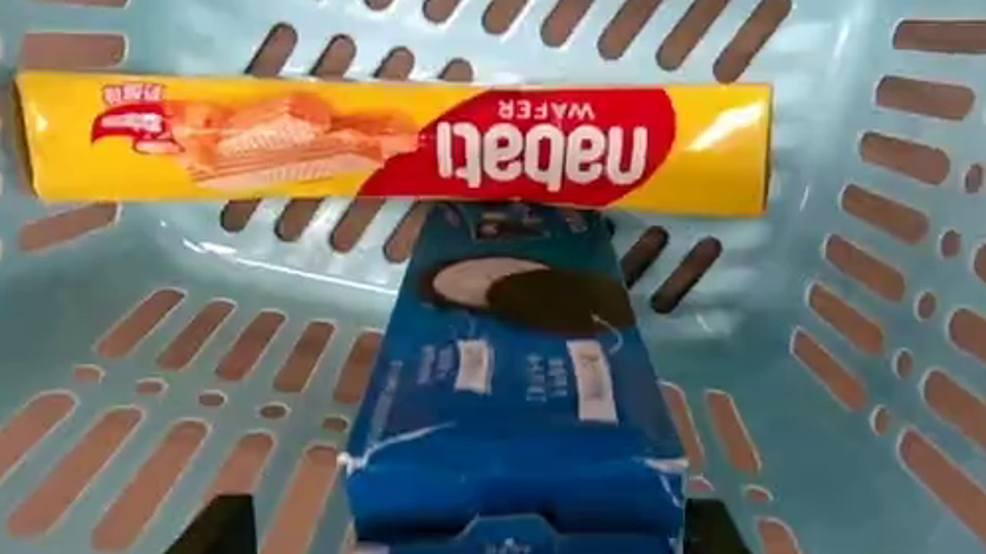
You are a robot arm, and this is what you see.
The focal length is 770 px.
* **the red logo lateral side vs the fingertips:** right
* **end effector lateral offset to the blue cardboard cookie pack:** right: 0.009 metres
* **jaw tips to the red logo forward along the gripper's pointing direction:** 0.050 metres
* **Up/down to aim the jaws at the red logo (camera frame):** up
